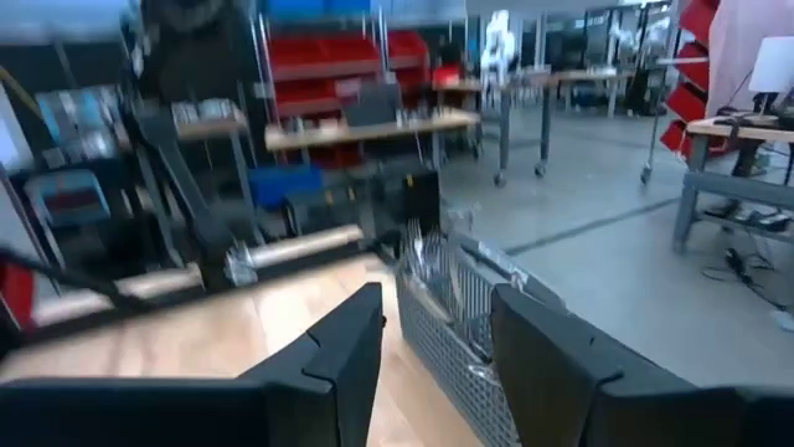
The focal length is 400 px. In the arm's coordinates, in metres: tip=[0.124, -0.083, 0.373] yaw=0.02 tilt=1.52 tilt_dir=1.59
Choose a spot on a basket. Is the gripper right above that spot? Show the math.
Basket: pixel (453, 329)
Where the gripper would land: below the picture
Offset right in the picture: about 0.032 m
Offset up in the picture: about 0.321 m
Picture right, in the arm's axes = (cos(yaw), sin(yaw)) = (cos(0.02), sin(0.02)) = (1.000, 0.020)
Picture up, in the arm's axes = (-sin(yaw), cos(yaw)) = (-0.020, 1.000)
Move = offset right * picture right + offset up * picture up = 0.032 * (1.000, 0.020) + 0.321 * (-0.020, 1.000) = (0.026, 0.322) m
Goal = tip + move = (0.124, -0.083) + (0.026, 0.322) = (0.150, 0.239) m
Distance to move = sqrt(0.026^2 + 0.322^2) = 0.323 m
Lined up (within 0.02 m)? 0.323 >= 0.02, so no
